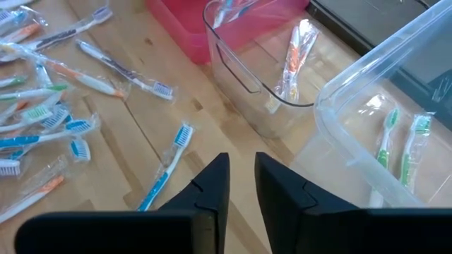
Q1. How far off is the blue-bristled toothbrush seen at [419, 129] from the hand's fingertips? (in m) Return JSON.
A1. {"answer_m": 0.328}

